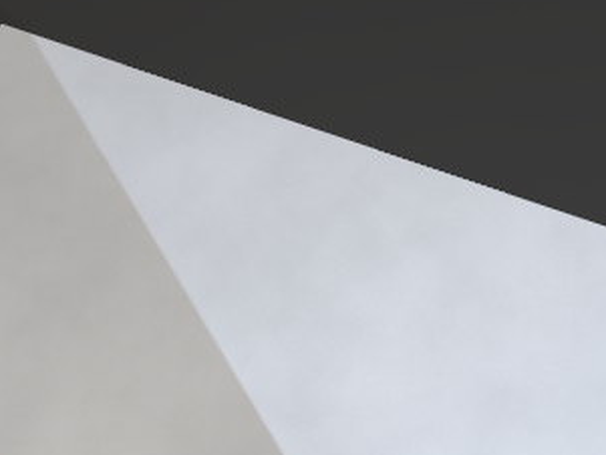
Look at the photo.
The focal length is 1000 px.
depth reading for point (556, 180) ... 355 mm
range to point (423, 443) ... 318 mm
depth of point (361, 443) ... 321 mm
